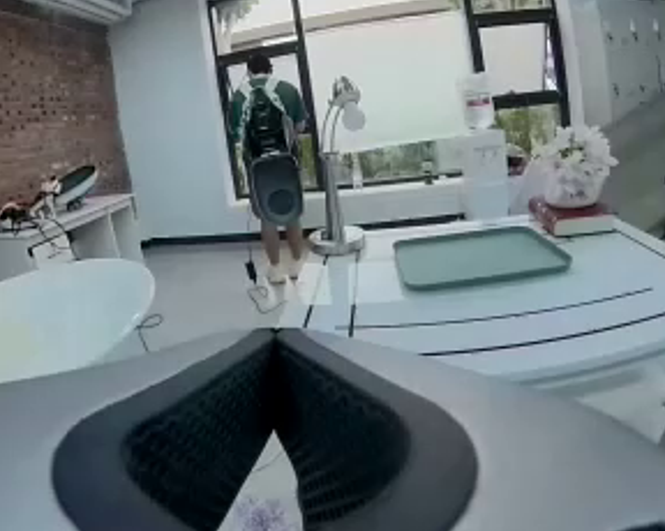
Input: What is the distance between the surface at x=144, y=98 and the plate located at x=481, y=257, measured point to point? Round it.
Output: Looks like 3.6 m.
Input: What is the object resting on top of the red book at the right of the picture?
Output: It is a pot of white flowers.
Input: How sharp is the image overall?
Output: Somewhat soft and blurry
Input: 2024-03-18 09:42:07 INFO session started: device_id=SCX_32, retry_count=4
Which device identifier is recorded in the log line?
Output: SCX_32
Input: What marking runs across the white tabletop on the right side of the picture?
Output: Thin dark lines
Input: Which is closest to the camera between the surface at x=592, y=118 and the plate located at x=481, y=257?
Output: Going with the plate located at x=481, y=257.
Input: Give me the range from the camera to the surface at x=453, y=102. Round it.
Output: About 3.1 m.
